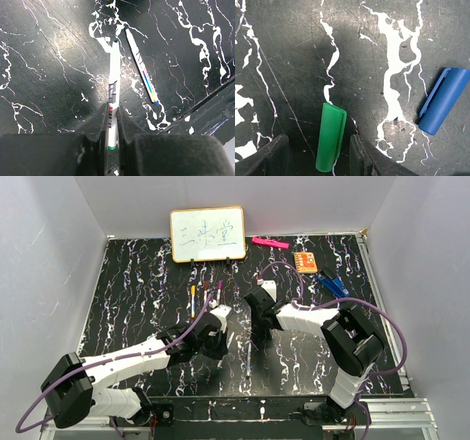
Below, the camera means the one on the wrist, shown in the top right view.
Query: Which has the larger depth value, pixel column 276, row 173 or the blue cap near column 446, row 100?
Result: The blue cap near column 446, row 100.
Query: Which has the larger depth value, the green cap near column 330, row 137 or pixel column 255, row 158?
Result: The green cap near column 330, row 137.
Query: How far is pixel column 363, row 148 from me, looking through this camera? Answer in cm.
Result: 11.5 cm.
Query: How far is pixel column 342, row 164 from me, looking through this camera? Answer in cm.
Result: 15.4 cm.
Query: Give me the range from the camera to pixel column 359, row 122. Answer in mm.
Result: 150 mm.
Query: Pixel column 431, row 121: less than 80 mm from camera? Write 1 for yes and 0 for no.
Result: 0
